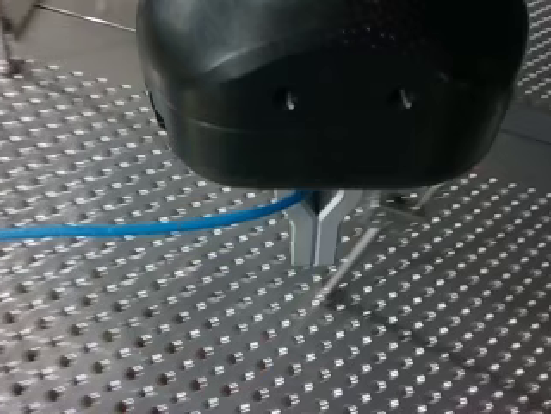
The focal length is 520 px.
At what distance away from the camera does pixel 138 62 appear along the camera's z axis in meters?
0.47

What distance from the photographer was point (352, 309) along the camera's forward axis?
14.72 inches

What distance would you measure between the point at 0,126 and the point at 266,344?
25.5 centimetres

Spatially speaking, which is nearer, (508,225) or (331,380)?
(331,380)

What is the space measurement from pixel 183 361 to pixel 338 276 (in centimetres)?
11.4

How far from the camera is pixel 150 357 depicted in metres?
0.32

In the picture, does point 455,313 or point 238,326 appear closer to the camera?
point 238,326

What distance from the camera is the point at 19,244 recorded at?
33.7 centimetres

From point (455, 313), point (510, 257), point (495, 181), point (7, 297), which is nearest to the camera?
point (7, 297)

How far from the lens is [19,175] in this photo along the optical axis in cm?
37.1

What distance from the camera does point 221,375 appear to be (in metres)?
0.33

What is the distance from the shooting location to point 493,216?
459 mm

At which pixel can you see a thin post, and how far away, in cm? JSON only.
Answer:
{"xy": [350, 257], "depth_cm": 32.9}

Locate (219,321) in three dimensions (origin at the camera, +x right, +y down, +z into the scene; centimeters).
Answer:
(-3.7, 7.6, 34.6)

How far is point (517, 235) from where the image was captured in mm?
451

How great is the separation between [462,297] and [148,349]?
236 millimetres

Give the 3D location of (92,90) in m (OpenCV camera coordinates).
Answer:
(-0.151, -0.096, 0.435)

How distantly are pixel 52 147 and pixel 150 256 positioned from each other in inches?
4.60
